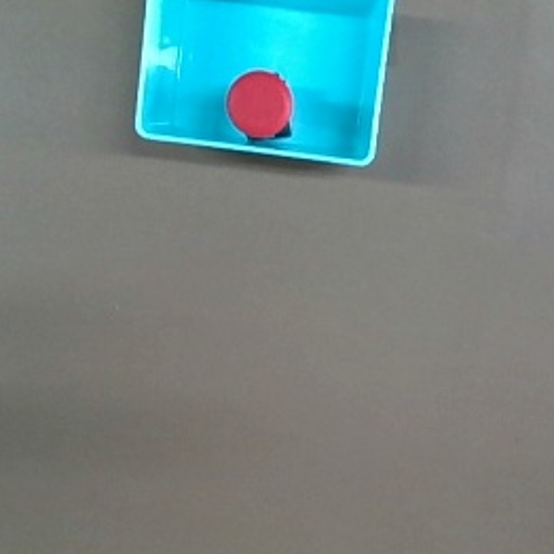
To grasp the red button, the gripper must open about 3.8 centimeters.
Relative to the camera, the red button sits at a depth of 47.7 centimeters.
